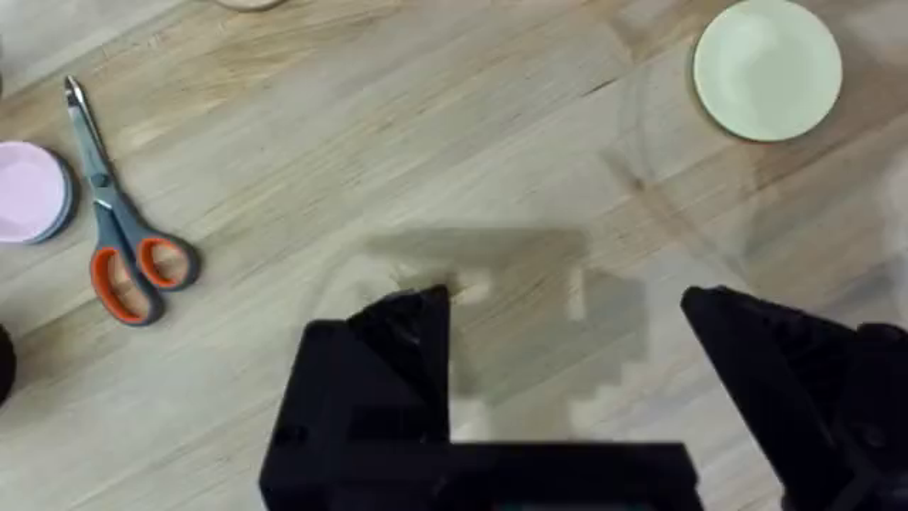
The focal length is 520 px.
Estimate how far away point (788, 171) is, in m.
0.410
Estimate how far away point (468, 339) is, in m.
0.407
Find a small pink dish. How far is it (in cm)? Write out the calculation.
Location: (30, 192)
Endpoints: (39, 145), (39, 242)
Size in the image = 242 - 145 = 97 px
Actual size ≈ 7.6 cm
Depth = focal length × actual size / size in the image = 520 × 7.6 / 97 = 40.7 cm
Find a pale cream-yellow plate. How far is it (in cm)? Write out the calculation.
Location: (768, 70)
Endpoints: (691, 70), (842, 70)
Size in the image = 842 - 691 = 151 px
Actual size ≈ 11.5 cm
Depth = focal length × actual size / size in the image = 520 × 11.5 / 151 = 39.6 cm
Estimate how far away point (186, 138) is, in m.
0.421
